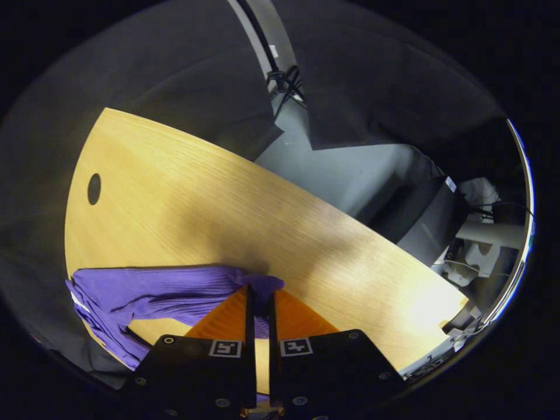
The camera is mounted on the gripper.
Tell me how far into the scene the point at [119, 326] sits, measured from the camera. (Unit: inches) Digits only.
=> 6.8
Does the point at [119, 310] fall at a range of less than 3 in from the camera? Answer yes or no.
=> No
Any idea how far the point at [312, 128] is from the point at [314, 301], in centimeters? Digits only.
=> 93.4
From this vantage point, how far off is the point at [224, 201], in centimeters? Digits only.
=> 14.9
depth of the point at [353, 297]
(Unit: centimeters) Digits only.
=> 13.3
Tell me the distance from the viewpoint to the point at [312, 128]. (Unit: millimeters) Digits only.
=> 870
